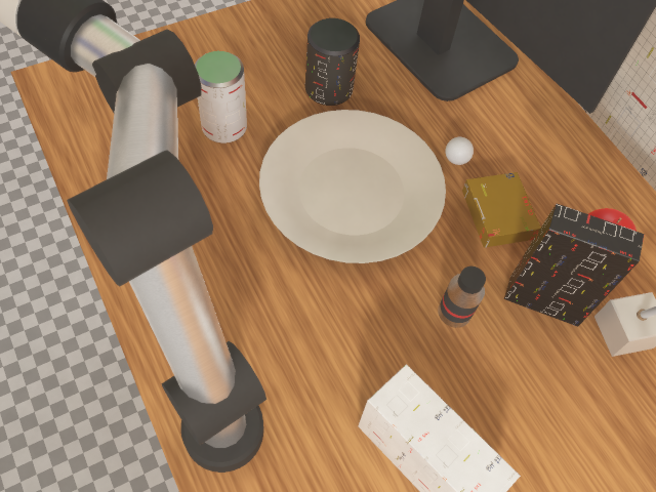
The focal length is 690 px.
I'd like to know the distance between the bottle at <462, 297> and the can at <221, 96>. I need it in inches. 16.0
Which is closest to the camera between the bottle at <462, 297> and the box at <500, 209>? bottle
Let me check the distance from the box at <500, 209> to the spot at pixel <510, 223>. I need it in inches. 1.0
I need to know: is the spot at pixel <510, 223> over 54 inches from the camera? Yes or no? no
